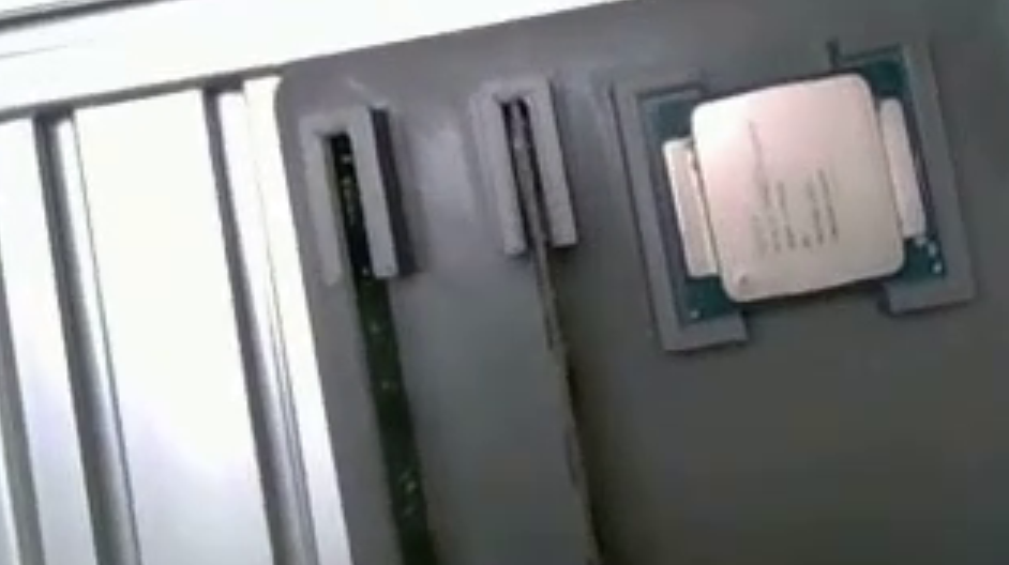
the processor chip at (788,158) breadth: 3.8cm
